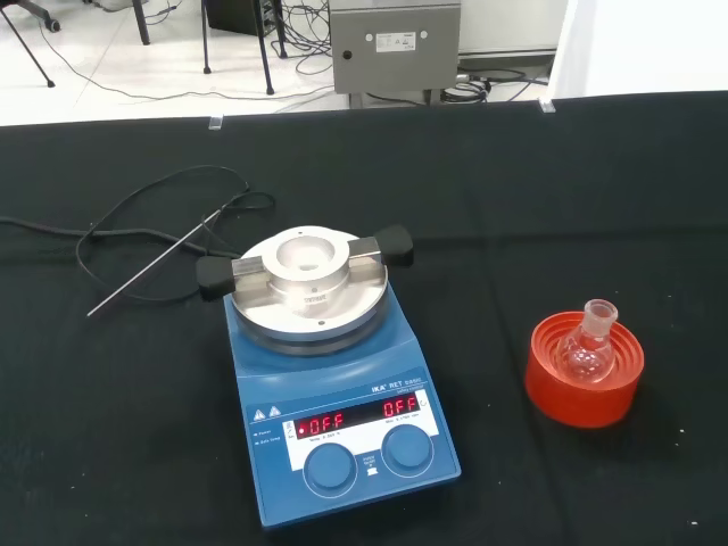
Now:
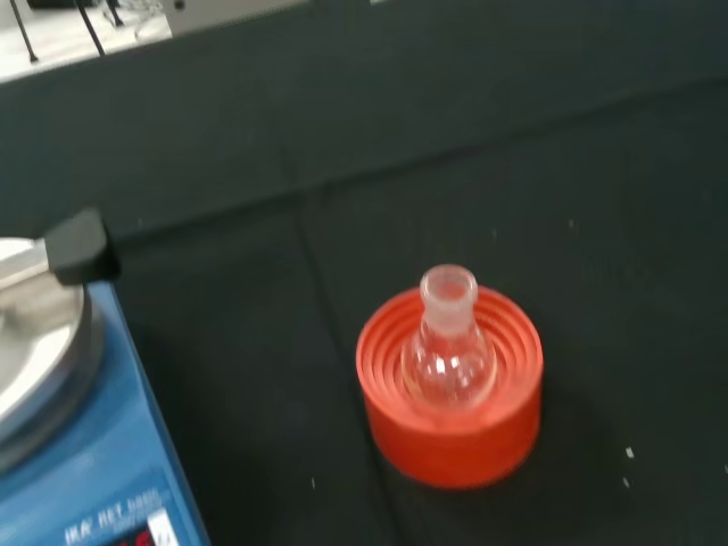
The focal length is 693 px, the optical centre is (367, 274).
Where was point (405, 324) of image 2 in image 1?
[560, 329]
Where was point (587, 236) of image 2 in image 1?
[678, 307]
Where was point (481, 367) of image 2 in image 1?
[604, 362]
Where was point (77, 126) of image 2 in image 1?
[331, 159]
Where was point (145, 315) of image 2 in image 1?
hidden
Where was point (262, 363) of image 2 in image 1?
[458, 335]
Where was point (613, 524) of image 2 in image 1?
[665, 464]
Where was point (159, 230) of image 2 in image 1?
hidden
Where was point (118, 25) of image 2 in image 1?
[283, 56]
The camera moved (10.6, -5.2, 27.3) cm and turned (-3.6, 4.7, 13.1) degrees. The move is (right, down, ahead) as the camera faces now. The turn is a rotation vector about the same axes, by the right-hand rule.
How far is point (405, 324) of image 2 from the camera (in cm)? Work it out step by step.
In image 1: (560, 329)
Lens distortion: small
Without the rotation = (560, 329) rotated by (3.6, -4.7, -13.1) degrees = (503, 247)
Parallax in x = 503 - 405 = 98 px
Pixels from centre = 503 - 367 = 136 px
Depth = (focal length * move right - pixels from centre * move ahead) / parallax = (693 * 10.6 - 136 * 27.3) / 98 = (7345.8 - 3712.8) / 98 = 3633 / 98 = 37.1 cm
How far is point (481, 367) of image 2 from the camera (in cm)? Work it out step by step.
In image 1: (604, 362)
Lens distortion: small
Without the rotation = (604, 362) rotated by (3.6, -4.7, -13.1) degrees = (550, 269)
Parallax in y = 269 - 367 = -98 px
Pixels from centre = 269 - 274 = -5 px
Depth = (focal length * move down - pixels from centre * move ahead) / parallax = (693 * (-5.2) - (-5) * 27.3) / (-98) = (-3603.6 - (-136.5)) / (-98) = -3467.1 / (-98) = 35.4 cm
